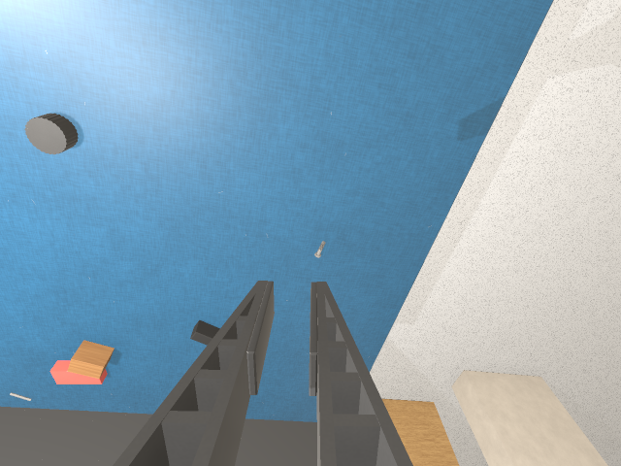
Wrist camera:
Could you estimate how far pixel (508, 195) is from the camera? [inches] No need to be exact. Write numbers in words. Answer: Forty-eight inches
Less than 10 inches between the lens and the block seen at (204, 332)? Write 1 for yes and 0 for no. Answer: 0
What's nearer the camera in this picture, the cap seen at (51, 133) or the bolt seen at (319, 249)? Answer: The cap
